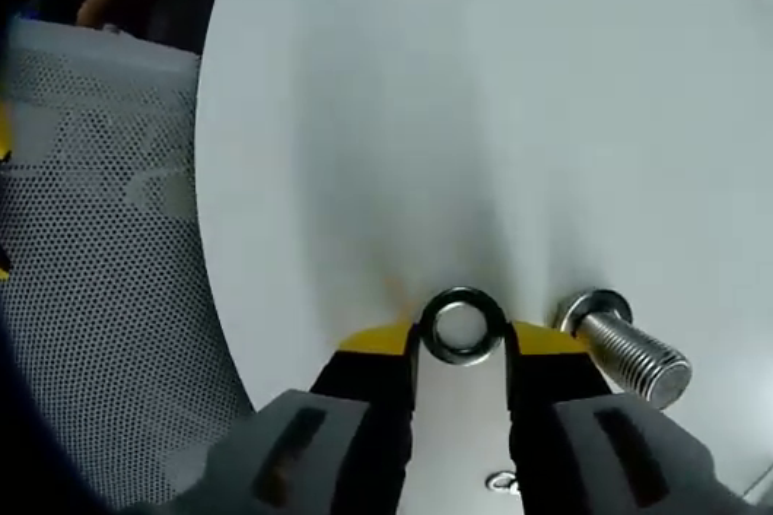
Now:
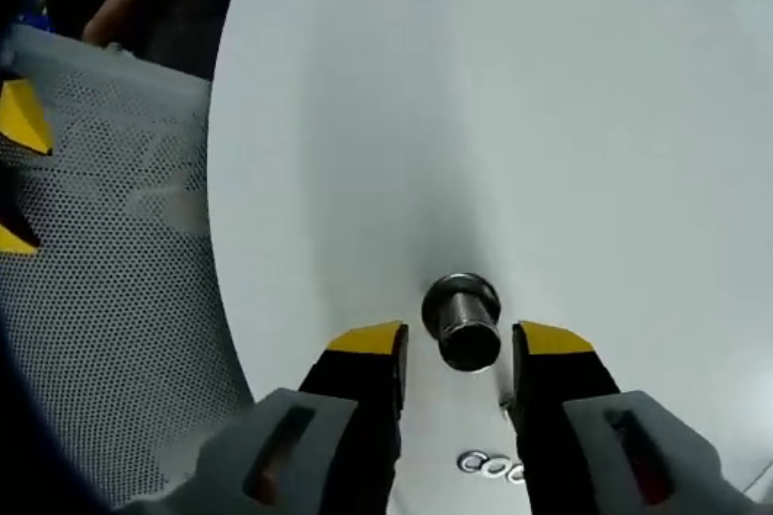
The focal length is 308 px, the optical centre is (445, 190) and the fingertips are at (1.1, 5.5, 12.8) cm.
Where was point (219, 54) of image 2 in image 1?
[210, 28]
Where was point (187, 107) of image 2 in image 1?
[179, 86]
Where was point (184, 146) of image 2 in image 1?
[178, 127]
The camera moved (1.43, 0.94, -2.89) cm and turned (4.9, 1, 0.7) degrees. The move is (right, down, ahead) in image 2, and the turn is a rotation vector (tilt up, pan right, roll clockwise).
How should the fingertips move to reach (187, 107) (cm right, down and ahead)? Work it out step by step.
In image 1: (179, 86)
Lens distortion: too large to triangulate
Estimated depth ≈ 15.9 cm
Right of the camera ≈ -18.9 cm
Down from the camera ≈ -6.1 cm
From the fingertips = (right, down, depth) - fingertips = (-18.9, -6.1, 15.9) - (1.1, 5.5, 12.8) = (-20.0, -11.6, 3.1) cm
If I closed now, would that point be between the fingertips? no
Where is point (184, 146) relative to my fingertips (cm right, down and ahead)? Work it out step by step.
In image 1: (178, 127)
Lens distortion: too large to triangulate
Estimated depth ≈ 15.8 cm
Right of the camera ≈ -18.6 cm
Down from the camera ≈ -3.1 cm
From the fingertips = (right, down, depth) - fingertips = (-18.6, -3.1, 15.8) - (1.1, 5.5, 12.8) = (-19.7, -8.6, 3.0) cm
If I closed now, would that point be between the fingertips? no
